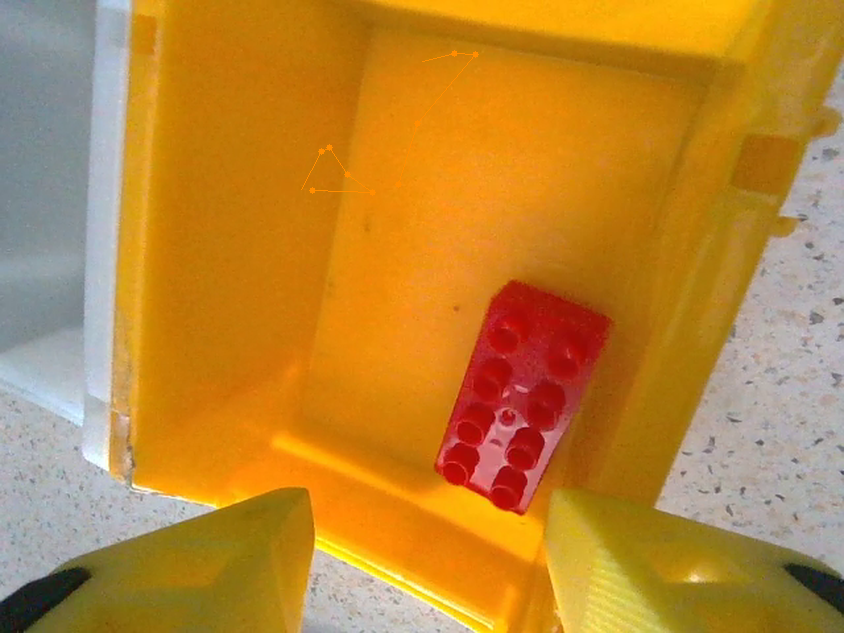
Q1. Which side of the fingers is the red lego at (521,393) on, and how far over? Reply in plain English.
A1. Approximately 2.5 centimetres right.

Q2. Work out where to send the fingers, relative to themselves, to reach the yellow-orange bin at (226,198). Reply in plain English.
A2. The move is 5.0 centimetres left, 4.3 centimetres up and 5.9 centimetres forward.

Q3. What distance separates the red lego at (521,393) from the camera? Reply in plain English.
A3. Somewhere near 14.2 centimetres.

